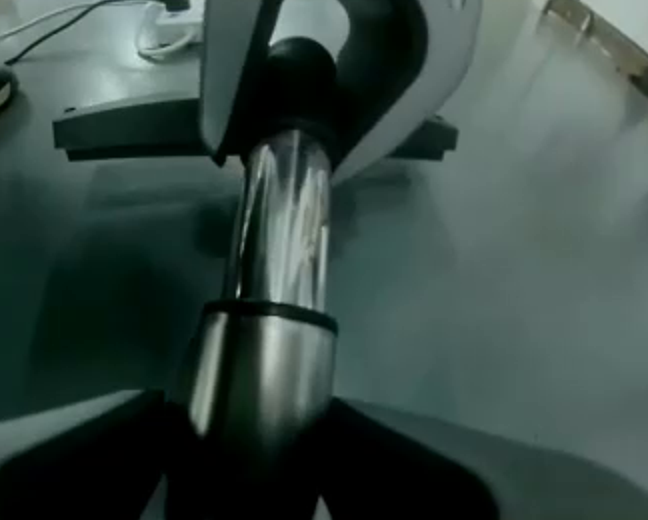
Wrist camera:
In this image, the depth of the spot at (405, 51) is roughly 0.11 m.
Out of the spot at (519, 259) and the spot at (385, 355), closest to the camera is the spot at (385, 355).
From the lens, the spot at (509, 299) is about 0.22 m away.
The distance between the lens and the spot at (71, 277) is 0.15 m.
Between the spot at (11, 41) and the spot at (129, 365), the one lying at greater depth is the spot at (11, 41).
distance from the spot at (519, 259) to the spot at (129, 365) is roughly 0.29 m
